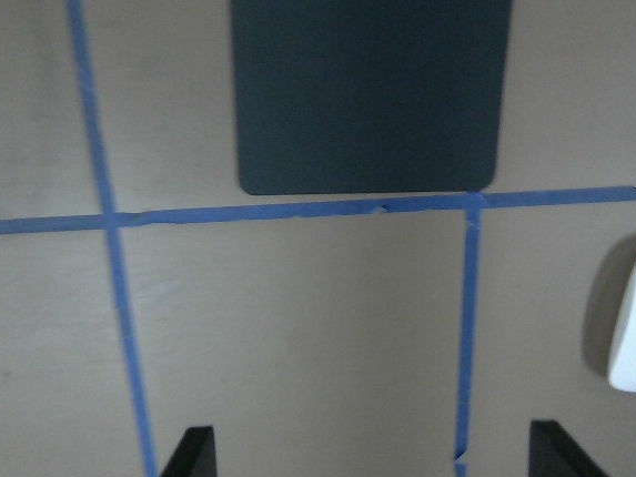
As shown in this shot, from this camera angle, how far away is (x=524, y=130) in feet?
1.05

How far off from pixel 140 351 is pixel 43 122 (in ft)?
0.54

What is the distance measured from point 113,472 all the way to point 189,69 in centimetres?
30.9

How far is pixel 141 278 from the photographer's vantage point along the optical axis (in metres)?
0.36

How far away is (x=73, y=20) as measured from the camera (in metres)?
0.31

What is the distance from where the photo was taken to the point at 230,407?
384 millimetres

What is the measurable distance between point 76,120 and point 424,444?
333 millimetres

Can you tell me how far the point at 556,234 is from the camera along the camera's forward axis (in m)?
0.34

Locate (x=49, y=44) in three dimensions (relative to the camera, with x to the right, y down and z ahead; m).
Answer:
(-0.161, -0.116, 0.315)

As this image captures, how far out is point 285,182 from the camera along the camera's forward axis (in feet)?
1.10

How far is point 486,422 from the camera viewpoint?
15.06 inches

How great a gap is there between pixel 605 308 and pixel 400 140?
0.19 metres

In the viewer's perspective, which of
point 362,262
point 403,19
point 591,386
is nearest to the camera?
point 403,19

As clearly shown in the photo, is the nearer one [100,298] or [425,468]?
[100,298]

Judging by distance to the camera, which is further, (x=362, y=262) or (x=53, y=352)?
(x=53, y=352)

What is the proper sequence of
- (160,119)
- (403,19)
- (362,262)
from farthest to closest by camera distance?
1. (362,262)
2. (160,119)
3. (403,19)

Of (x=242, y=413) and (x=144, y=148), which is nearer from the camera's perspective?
(x=144, y=148)

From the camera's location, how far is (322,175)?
0.33 metres

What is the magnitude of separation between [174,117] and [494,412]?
0.31m

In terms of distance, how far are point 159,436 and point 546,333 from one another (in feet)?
0.97

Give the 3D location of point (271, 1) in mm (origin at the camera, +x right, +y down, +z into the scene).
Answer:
(-27, -138, 303)

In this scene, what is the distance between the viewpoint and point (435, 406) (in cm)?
38.0

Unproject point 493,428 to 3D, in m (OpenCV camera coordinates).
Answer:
(0.132, 0.144, 0.384)
